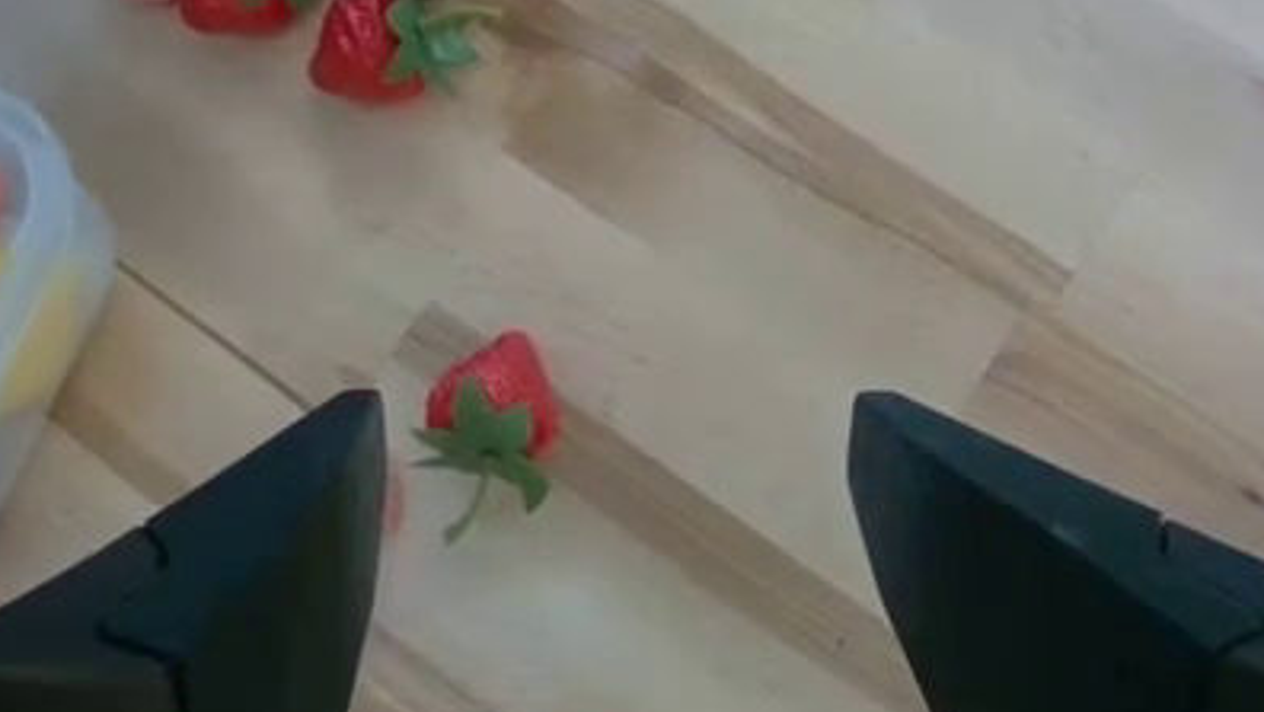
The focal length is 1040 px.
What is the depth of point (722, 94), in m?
0.280
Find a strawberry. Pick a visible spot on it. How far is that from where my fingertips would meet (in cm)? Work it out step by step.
Where the fingertips would meet: pixel (648, 439), depth ≈ 10.9 cm
Strawberry: pixel (493, 403), depth ≈ 24.0 cm
Ahead = object depth − fingertip depth = 24.0 − 10.9 = 13.1 cm
Right of the fingertips ≈ -2.3 cm
Down from the fingertips ≈ 1.4 cm
Distance = √(ahead² + right² + down²) = √(13.1² + (-2.3)² + 1.4²) = 13.4 cm
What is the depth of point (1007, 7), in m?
0.277
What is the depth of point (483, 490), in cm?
26.7
